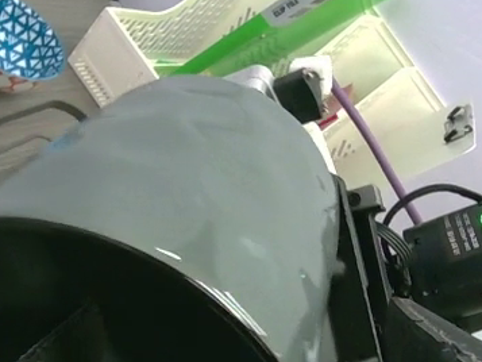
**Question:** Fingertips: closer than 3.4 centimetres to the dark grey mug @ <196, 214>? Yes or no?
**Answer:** No

